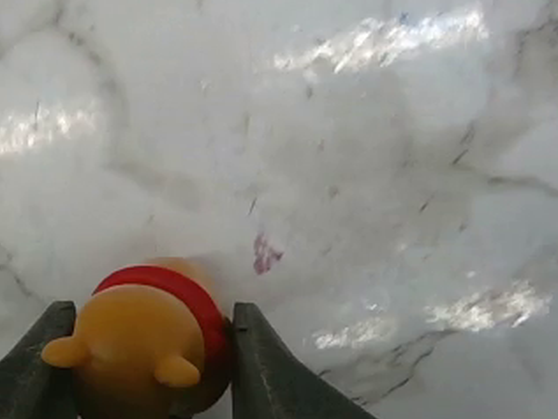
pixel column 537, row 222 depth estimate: 17 cm
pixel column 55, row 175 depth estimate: 16 cm
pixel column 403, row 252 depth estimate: 17 cm
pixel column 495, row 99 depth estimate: 17 cm
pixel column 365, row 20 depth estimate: 17 cm
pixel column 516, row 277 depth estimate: 17 cm
